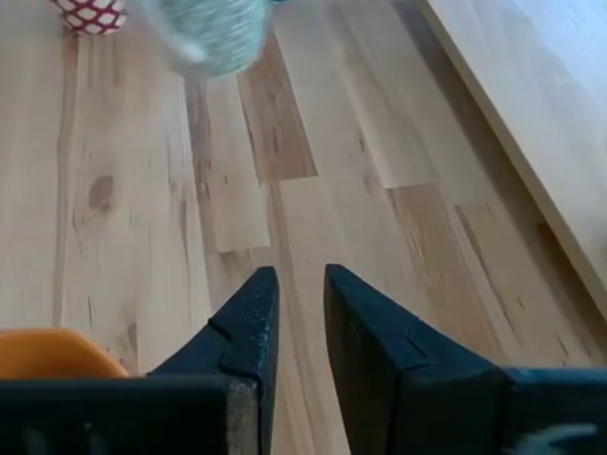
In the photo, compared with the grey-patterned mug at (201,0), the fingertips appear lower.
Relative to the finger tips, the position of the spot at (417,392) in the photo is lower.
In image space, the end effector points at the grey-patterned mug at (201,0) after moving up.
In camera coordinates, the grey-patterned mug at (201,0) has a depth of 223 millimetres.
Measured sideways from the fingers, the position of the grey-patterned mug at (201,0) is 40 millimetres left.
